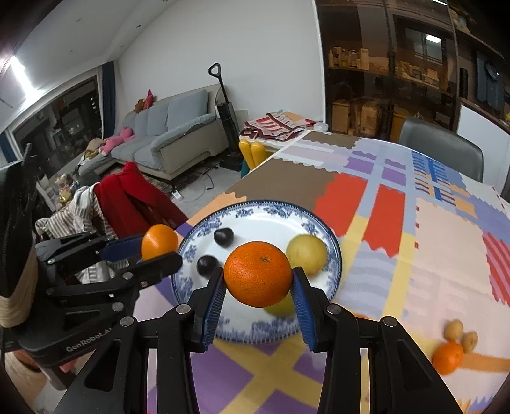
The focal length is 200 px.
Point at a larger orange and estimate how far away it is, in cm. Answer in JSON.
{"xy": [257, 272], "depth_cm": 10.0}
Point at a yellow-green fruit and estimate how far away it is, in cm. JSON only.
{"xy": [307, 252], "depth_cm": 20.0}
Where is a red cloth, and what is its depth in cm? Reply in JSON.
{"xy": [131, 204], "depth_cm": 41.9}
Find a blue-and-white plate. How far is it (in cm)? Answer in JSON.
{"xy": [264, 220], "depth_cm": 29.9}
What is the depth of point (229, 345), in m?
0.175
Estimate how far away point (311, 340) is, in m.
0.066
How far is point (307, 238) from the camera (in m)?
0.209
